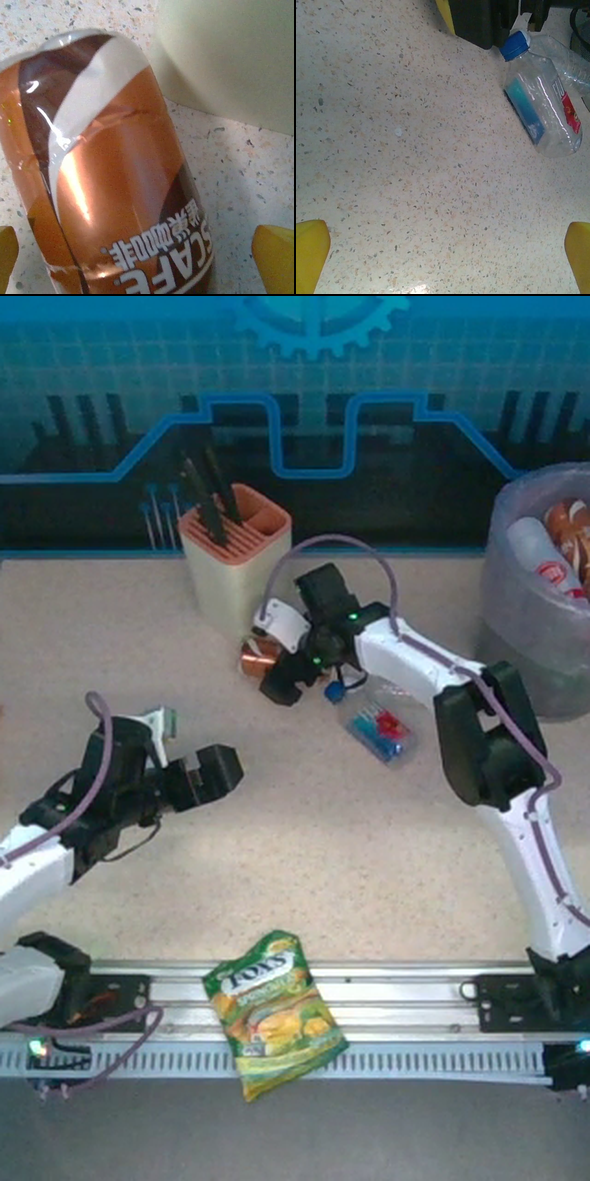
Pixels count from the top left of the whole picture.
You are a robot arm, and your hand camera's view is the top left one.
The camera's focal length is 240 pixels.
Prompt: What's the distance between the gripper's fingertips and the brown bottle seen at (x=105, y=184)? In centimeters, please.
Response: My estimate: 4.3 centimeters.

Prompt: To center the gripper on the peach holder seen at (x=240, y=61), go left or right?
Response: right

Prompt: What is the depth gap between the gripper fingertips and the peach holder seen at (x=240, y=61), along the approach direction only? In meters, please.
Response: Close to 0.022 meters.

